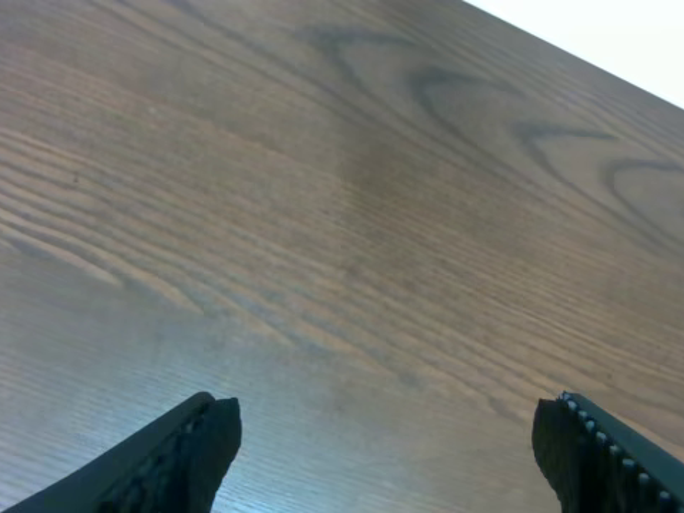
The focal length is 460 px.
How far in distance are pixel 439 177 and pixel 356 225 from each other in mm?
86

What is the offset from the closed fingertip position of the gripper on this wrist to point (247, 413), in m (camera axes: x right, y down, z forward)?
(-0.079, 0.084, 0.261)

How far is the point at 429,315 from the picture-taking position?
1.252ft

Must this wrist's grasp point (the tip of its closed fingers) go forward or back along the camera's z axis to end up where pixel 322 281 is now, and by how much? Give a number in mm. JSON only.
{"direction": "forward", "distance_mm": 282}

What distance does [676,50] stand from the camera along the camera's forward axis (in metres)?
0.39

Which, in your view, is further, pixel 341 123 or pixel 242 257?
pixel 341 123

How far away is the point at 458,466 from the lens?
0.37 meters

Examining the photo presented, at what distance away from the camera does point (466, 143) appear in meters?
0.41

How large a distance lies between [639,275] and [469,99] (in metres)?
0.23

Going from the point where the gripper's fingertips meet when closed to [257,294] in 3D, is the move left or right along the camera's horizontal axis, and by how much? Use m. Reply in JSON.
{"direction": "left", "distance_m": 0.074}

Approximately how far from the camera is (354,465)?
14.11 inches

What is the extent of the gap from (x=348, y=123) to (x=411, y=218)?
3.85 inches

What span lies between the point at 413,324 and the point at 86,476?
1.078 feet

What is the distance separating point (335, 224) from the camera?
1.262ft

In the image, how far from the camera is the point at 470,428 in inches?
14.63

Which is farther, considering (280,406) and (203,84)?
(203,84)

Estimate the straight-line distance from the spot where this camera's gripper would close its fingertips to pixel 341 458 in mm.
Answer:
290

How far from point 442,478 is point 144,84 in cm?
39.4

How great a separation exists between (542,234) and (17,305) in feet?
1.37

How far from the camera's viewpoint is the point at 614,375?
15.45 inches

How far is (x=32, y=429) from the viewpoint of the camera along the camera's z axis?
340 millimetres

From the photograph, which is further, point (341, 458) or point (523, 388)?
point (523, 388)

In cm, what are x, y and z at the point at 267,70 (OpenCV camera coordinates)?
(-6.2, -15.7, 39.7)

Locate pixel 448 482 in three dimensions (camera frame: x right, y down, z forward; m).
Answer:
(0.086, 0.182, 0.364)

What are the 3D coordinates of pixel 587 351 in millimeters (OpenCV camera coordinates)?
(220, 85, 393)
